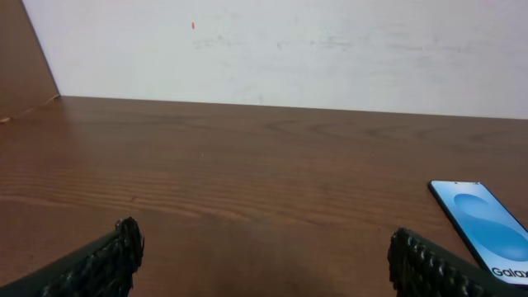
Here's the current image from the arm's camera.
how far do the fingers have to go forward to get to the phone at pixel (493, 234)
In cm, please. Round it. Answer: 15
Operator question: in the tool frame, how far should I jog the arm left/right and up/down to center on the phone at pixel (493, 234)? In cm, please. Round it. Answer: 26 to the right, 15 down
